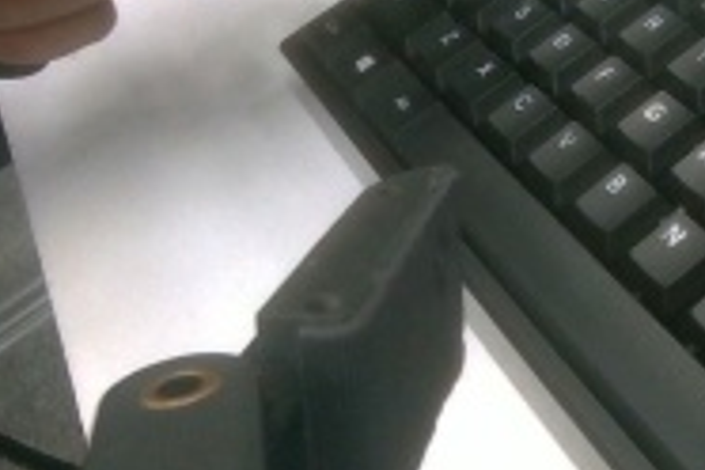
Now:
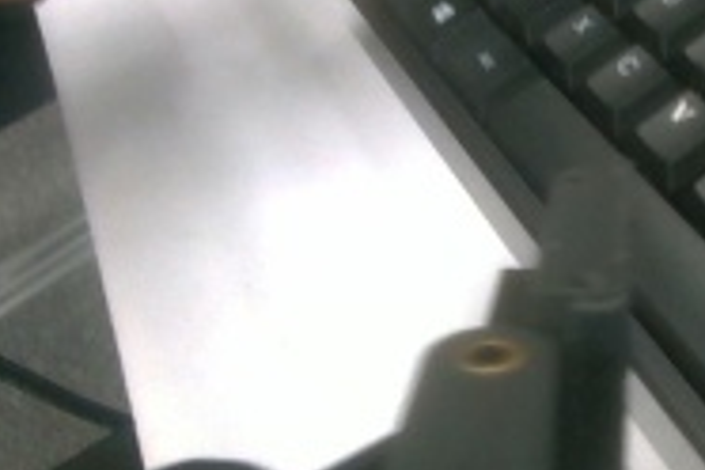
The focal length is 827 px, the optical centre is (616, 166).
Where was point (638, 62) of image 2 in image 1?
[532, 98]
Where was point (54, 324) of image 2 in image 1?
[5, 394]
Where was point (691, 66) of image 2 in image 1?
[576, 99]
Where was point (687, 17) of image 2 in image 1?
[574, 58]
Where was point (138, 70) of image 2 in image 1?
[87, 126]
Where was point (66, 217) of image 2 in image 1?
[16, 286]
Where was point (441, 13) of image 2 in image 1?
[363, 63]
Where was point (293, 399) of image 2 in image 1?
hidden
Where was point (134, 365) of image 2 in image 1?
[85, 392]
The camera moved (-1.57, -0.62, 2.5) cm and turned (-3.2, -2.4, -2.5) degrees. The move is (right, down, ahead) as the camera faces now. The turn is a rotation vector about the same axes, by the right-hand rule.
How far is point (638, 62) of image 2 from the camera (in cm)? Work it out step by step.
Same point in image 1: (532, 98)
Lens distortion: small
Without the rotation = (532, 98) rotated by (3.2, 2.4, 2.5) degrees = (571, 49)
Parallax in x = 571 - 638 = -67 px
Pixels from centre = 571 - 616 = -45 px
Depth = (focal length * move right - pixels from centre * move ahead) / parallax = (827 * (-1.57) - (-45) * 2.5) / (-67) = (-1298.39 - (-112.5)) / (-67) = -1185.89 / (-67) = 17.7 cm
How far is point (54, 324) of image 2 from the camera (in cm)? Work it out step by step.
Same point in image 1: (5, 394)
Lens distortion: too large to triangulate
Depth by eye ~ 105.5 cm
